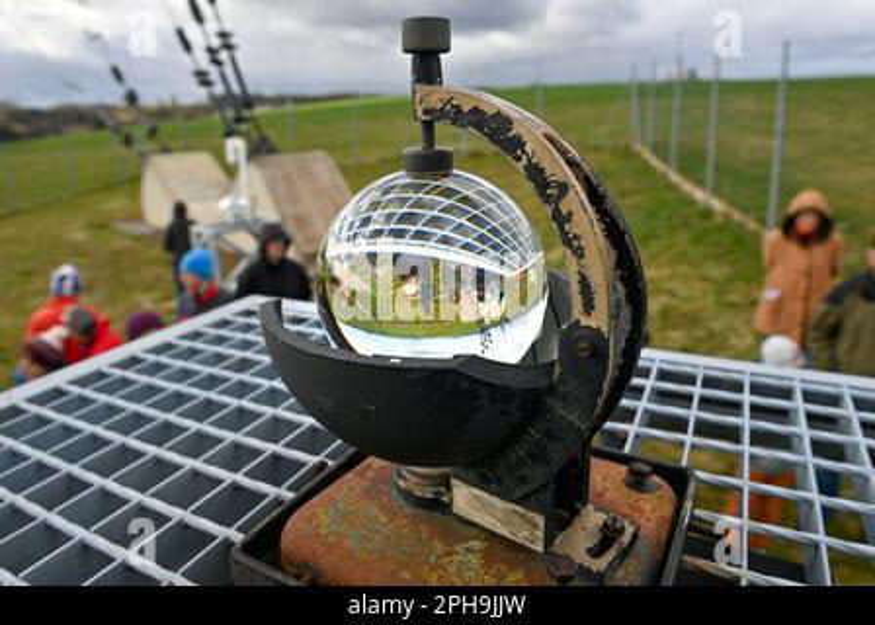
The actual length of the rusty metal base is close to 6.8 in.
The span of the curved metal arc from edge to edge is 1.0 in.
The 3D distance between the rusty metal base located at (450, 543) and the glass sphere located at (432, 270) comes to 4.8 in.
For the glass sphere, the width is 4.0 in.
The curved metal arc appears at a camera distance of 14.8 in.
